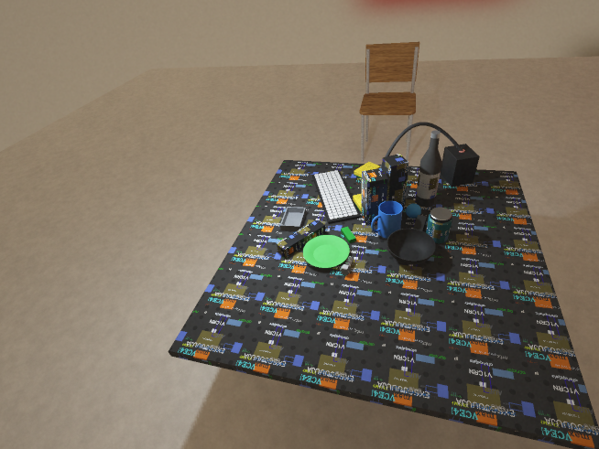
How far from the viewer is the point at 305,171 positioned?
1657mm

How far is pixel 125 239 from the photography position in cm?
259.1

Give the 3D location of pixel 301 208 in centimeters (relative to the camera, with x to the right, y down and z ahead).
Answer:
(1.2, -6.8, 139.2)

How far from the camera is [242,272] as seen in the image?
3.924 feet

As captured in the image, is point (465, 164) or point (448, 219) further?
point (465, 164)

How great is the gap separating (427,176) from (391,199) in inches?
6.02

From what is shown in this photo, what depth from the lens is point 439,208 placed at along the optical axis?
1.163m

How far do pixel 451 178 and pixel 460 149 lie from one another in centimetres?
12.1

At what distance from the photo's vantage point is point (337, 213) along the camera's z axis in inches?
53.63

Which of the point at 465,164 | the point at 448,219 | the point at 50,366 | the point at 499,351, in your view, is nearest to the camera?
the point at 499,351

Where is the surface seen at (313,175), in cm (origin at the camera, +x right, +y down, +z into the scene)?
(7.0, -23.1, 159.8)

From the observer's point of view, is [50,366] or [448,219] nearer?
[448,219]

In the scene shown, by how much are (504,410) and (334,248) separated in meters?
0.667

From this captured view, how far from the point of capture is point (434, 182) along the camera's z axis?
127.6 centimetres

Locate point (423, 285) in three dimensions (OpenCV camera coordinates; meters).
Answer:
(0.392, 0.192, 1.062)

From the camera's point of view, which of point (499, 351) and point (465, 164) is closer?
point (499, 351)

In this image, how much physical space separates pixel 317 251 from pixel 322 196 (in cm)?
32.2

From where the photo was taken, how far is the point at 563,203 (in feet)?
7.639

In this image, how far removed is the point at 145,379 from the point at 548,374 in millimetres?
1692

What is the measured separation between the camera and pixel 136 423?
155.3cm

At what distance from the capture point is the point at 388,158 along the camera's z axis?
1.246m

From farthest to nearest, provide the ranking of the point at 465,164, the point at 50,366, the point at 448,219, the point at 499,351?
the point at 50,366, the point at 465,164, the point at 448,219, the point at 499,351

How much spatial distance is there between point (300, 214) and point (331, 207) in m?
0.127
